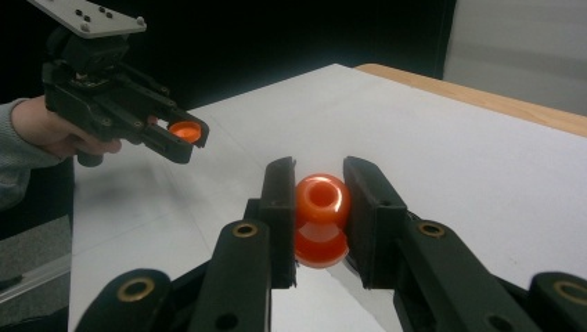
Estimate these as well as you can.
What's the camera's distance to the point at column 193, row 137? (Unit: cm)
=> 26.2cm.
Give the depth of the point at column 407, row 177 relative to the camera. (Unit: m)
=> The depth is 0.305m.
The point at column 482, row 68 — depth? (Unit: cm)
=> 149.6cm, roughly.
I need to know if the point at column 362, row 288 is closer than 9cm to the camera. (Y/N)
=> N
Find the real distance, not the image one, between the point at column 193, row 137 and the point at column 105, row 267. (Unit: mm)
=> Straight line: 134mm.
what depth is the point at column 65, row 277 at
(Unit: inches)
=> Somewhere near 44.0in.
